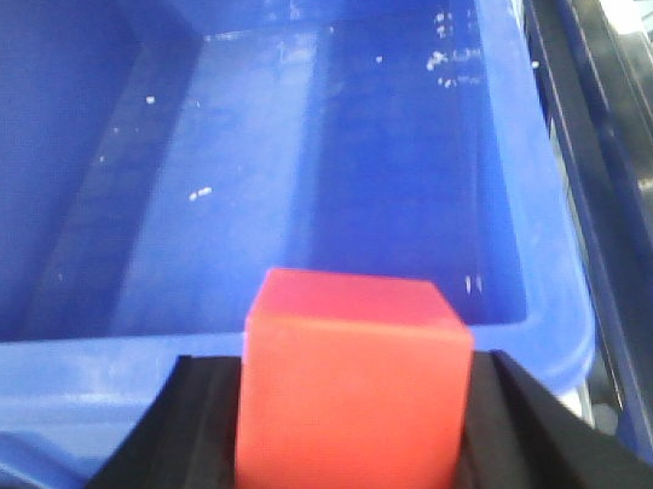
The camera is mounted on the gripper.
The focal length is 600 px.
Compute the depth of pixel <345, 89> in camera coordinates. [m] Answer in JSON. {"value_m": 0.526}
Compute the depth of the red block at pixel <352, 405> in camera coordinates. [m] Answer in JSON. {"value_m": 0.088}
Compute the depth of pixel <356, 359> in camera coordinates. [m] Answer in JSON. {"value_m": 0.086}
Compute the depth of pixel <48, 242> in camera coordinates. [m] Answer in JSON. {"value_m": 0.462}
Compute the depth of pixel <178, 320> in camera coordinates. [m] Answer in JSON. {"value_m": 0.408}
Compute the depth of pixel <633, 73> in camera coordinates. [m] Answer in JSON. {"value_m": 0.456}
